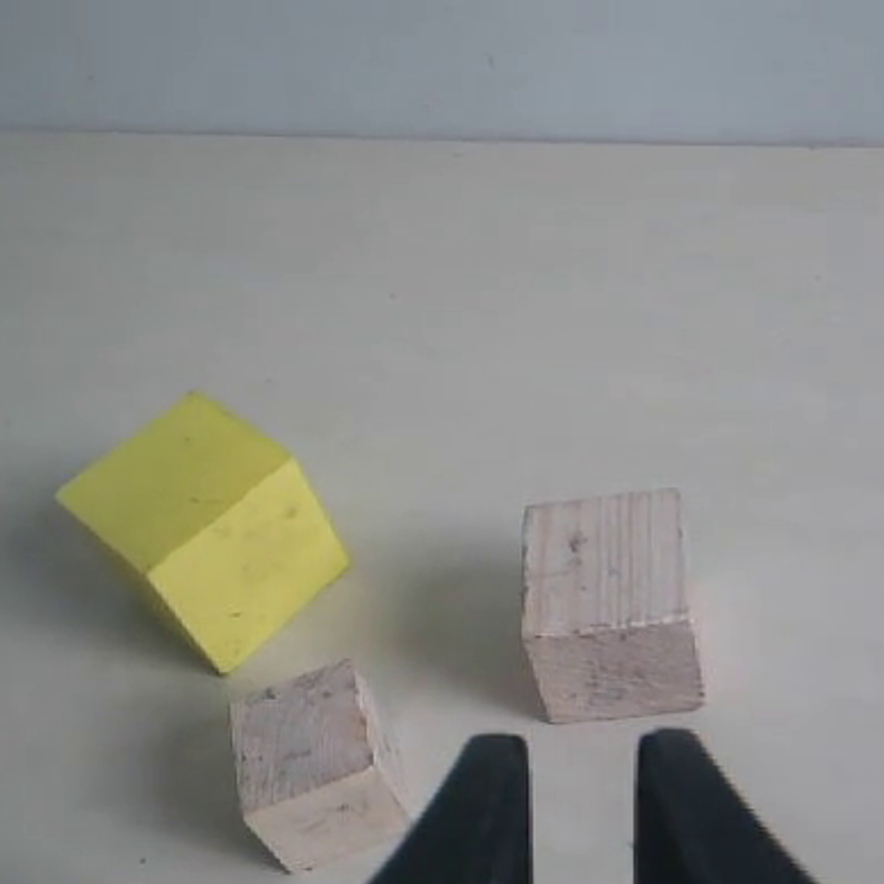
How far are the fingers' ends from the large pale wooden cube at x=604, y=598, in mm? A rough figure will do.
approximately 203 millimetres
how much left or right till im lined up with the small tan wooden cube at x=322, y=798
Use mm. A rough figure will do.
left by 69 millimetres
sideways move needed to align with the yellow cube at x=199, y=502, in mm? A rough figure will do.
left by 119 millimetres
How far ahead of the fingertips, in the direction they point, is the small tan wooden cube at x=322, y=798, in mm? A rough figure will do.
approximately 169 millimetres
